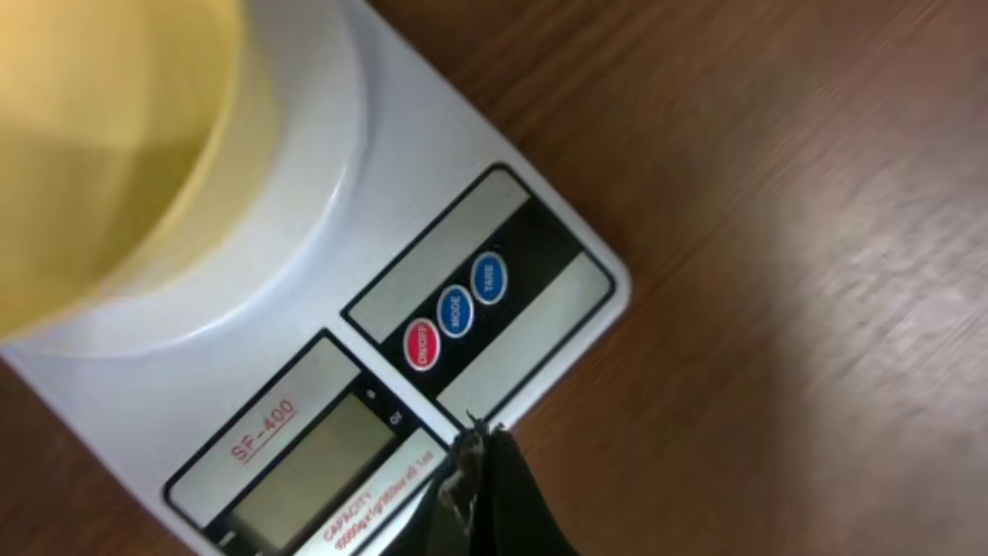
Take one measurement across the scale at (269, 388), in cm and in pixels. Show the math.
Actual span ≈ 15.2 cm
Edge pixels: (120, 480), (477, 114)
Apparent span = √((477 - 120)² + (480 - 114)²) = 511 px
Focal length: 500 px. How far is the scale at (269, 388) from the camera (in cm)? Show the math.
Depth = focal length × actual span / apparent span = 500 × 15.2 / 511 = 14.9 cm
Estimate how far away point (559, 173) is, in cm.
17.8
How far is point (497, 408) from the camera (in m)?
0.155
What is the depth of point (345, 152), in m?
0.142
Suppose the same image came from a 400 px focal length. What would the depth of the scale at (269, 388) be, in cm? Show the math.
Depth = focal length × actual span / apparent span = 400 × 15.2 / 511 = 11.9 cm
